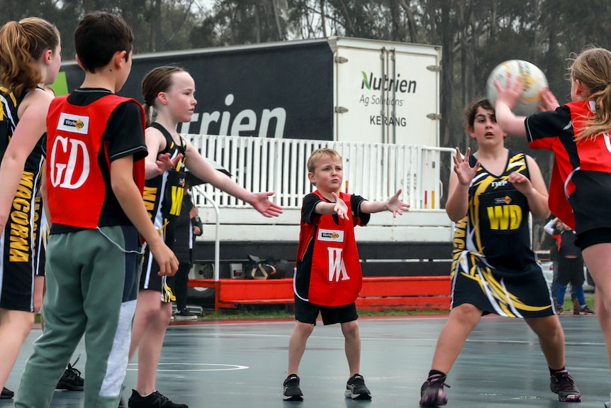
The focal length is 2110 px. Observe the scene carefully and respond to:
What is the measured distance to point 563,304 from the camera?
4197cm

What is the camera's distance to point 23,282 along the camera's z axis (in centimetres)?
1018

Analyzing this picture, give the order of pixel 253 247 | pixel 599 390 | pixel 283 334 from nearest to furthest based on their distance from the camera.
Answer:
pixel 599 390 → pixel 283 334 → pixel 253 247

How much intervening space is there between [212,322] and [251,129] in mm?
11026

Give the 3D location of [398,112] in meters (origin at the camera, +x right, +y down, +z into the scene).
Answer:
(1.78, -1.76, 40.69)

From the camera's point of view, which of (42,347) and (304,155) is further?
(304,155)

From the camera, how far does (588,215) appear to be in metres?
10.6

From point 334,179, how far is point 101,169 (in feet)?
18.3

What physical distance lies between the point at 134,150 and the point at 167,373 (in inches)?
293

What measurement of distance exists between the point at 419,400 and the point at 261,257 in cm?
2247

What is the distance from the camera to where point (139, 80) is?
4591 centimetres

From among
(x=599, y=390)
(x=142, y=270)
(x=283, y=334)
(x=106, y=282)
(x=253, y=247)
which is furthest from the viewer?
(x=253, y=247)

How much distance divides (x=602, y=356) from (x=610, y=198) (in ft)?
29.8

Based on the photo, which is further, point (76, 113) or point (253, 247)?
point (253, 247)

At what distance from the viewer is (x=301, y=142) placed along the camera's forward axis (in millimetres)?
36250

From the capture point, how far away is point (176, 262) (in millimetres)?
8484

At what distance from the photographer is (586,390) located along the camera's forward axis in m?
14.0

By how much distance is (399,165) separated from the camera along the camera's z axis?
38.1 meters

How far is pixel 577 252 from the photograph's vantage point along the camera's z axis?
3534 centimetres

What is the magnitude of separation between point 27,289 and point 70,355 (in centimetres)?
178

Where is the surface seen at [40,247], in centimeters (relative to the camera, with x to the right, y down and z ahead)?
(-133, 22, 1055)

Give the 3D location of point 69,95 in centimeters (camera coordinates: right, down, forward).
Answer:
(-95, -44, 852)

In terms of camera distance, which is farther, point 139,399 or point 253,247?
point 253,247
